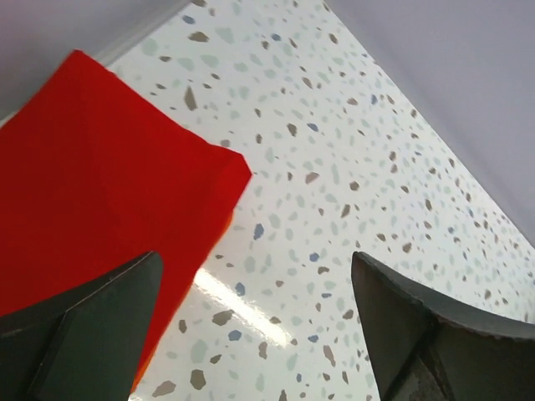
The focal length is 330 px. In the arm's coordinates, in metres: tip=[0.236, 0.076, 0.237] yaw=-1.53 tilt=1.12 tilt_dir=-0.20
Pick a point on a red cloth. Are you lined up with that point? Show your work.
Red cloth: at (106, 181)
Going straight down, the gripper lands at: (173, 268)
Error right in the picture ≈ -0.067 m
Error up in the picture ≈ 0.079 m
Picture right, in the arm's axes = (cos(yaw), sin(yaw)) = (cos(-1.53), sin(-1.53)) = (0.041, -0.999)
Picture up, in the arm's axes = (-sin(yaw), cos(yaw)) = (0.999, 0.041)
Move = error right × picture right + error up × picture up = -0.067 × (0.041, -0.999) + 0.079 × (0.999, 0.041) = (0.076, 0.070) m
New position = tip + move = (0.236, 0.076) + (0.076, 0.070) = (0.312, 0.146) m
Distance to move = √(0.076² + 0.070²) = 0.103 m
Lined up (within 0.02 m)? 0.103 ≥ 0.02, so no
